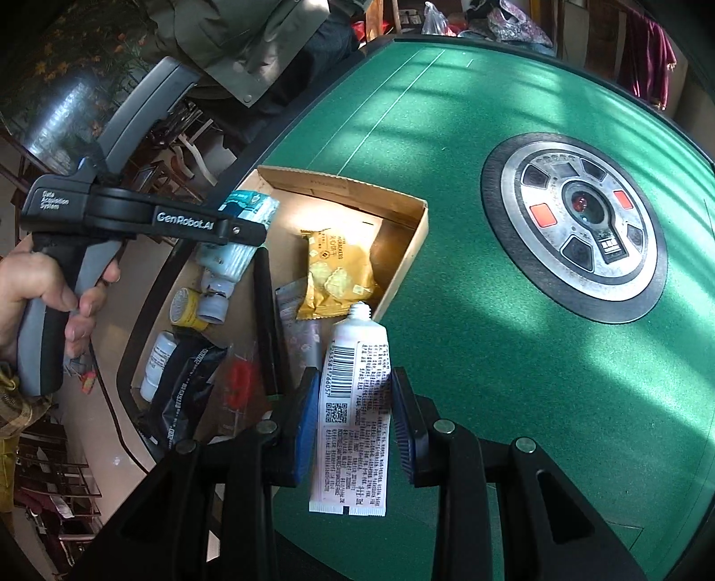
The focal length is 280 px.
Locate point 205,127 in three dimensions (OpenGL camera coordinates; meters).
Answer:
(-0.918, 1.073, -1.232)

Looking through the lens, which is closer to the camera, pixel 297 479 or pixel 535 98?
pixel 297 479

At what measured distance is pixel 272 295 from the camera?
222 millimetres

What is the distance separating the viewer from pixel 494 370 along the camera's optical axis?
0.532 feet

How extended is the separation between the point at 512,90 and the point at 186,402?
20.02 inches

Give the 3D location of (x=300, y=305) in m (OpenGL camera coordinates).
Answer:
(-0.039, -0.001, -0.193)

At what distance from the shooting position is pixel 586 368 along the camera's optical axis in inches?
5.49

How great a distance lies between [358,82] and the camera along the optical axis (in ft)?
1.066

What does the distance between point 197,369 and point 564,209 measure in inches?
13.21

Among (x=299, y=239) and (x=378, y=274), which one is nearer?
(x=378, y=274)

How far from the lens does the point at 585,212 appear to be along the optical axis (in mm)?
170

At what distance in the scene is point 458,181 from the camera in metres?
0.215

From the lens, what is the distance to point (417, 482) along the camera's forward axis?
6.5 cm

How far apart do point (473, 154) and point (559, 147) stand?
0.107 m

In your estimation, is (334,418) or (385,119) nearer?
(334,418)

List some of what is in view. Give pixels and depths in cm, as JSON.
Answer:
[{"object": "yellow snack bag", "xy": [335, 273], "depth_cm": 18.4}, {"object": "box", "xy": [340, 183], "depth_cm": 20.9}, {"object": "black pouch", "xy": [183, 389], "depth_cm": 18.2}, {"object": "white tube", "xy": [353, 402], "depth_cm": 11.3}, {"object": "round metal console", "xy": [581, 224], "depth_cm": 16.8}, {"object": "black stick", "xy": [266, 317], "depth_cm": 20.9}]

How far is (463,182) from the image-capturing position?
21.4 centimetres

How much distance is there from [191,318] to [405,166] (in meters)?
0.245
